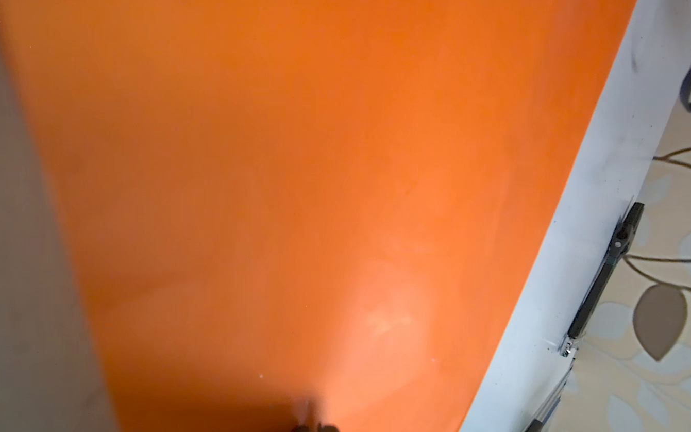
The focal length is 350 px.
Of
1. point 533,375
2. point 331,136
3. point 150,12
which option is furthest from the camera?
point 533,375

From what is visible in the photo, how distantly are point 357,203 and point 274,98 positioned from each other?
28mm

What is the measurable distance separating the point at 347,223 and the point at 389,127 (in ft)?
0.068

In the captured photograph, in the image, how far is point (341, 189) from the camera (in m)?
0.071

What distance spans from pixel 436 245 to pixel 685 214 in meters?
0.642

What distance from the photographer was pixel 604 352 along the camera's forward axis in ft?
1.960

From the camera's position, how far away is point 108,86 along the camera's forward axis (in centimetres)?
4.3

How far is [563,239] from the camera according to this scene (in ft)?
0.897

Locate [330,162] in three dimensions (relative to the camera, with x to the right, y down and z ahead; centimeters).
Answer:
(-0.3, -0.9, 6.7)

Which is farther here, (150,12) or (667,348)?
(667,348)

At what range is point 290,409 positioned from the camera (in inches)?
3.45

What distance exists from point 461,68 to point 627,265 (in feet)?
2.164

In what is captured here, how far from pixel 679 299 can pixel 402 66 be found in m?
0.688

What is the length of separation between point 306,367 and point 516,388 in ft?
0.958

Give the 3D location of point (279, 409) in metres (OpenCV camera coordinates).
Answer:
(-0.017, 0.047, 0.085)

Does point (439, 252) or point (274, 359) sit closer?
point (274, 359)

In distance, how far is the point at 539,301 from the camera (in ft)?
0.896

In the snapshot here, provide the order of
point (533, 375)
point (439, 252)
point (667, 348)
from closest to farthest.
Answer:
point (439, 252) < point (533, 375) < point (667, 348)

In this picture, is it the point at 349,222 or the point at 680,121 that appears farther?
the point at 680,121

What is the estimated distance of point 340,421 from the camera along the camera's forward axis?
10.3cm

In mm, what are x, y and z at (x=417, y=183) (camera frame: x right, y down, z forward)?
(17, -7, 87)

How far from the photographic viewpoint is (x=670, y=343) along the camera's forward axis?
54.7 centimetres

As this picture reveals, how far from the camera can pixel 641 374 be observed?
22.29 inches
